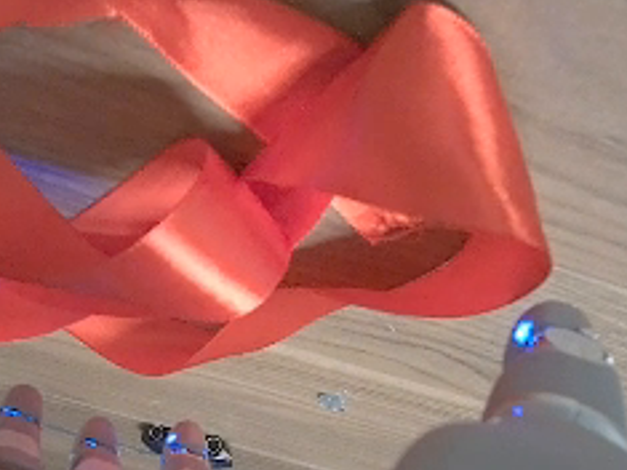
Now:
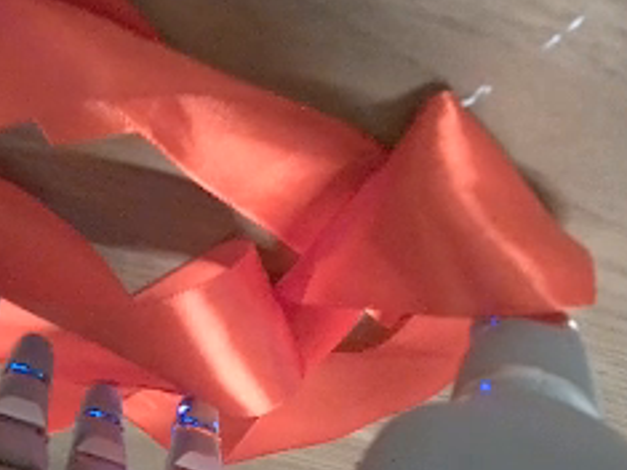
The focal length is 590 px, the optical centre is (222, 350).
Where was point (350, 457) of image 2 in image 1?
[311, 388]
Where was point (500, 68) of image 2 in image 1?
out of view
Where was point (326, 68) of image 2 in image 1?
out of view
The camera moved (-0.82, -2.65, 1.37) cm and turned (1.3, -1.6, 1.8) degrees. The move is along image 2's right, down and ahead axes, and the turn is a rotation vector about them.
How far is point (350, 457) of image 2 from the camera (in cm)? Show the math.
Same point in image 1: (311, 388)
Lens distortion: small, but non-square pixels can throw off triangulation
Depth by eye: about 30.4 cm
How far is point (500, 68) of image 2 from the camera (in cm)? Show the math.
Same point in image 1: out of view, so can't triangulate
Depth by eye: about 10.4 cm
